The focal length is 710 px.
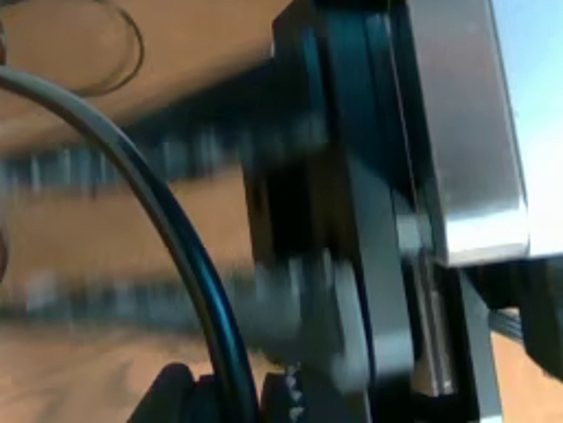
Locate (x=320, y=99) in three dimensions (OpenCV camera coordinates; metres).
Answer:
(0.008, -0.023, 0.144)

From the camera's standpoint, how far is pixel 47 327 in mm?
139

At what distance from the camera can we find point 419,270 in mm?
149

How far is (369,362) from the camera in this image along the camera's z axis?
14.2 centimetres

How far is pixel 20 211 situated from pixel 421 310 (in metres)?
0.494

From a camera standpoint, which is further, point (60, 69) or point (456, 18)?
point (60, 69)

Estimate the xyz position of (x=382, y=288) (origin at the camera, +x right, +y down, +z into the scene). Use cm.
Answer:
(1.9, 1.5, 14.2)

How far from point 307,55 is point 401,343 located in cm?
6.0

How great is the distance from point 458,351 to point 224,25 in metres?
0.746

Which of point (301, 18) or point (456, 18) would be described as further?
point (301, 18)

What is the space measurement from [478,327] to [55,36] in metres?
0.573

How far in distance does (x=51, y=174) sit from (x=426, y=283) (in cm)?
8.1

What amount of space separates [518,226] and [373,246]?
0.028 meters

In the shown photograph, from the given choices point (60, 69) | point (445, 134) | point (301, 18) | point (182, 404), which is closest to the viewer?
point (182, 404)

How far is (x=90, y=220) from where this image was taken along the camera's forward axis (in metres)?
0.636

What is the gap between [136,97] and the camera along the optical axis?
705 mm

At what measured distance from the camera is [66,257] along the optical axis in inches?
24.04

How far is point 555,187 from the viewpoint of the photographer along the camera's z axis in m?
0.127

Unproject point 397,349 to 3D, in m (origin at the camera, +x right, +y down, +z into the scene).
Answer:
(0.022, 0.027, 0.143)

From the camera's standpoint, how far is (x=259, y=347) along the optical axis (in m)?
0.141

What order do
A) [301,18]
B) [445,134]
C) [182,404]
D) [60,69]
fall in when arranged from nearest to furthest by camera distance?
[182,404]
[445,134]
[301,18]
[60,69]

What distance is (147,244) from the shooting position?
0.690 meters
